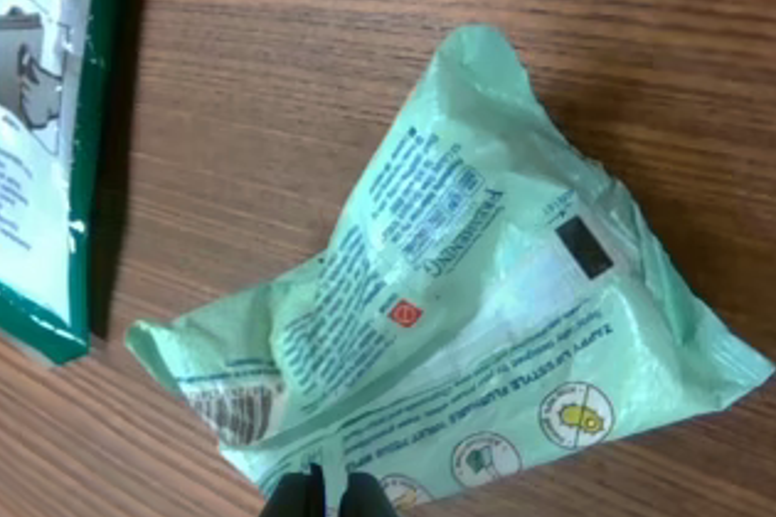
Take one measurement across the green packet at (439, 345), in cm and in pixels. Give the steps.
Real size ≈ 9.8 cm
Endpoints: (264, 488), (627, 192)
Apparent size = √((627 − 264)² + (488 − 192)²) = 468 px
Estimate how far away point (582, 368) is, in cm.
13.8
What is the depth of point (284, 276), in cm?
19.2
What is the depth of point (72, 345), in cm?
26.1
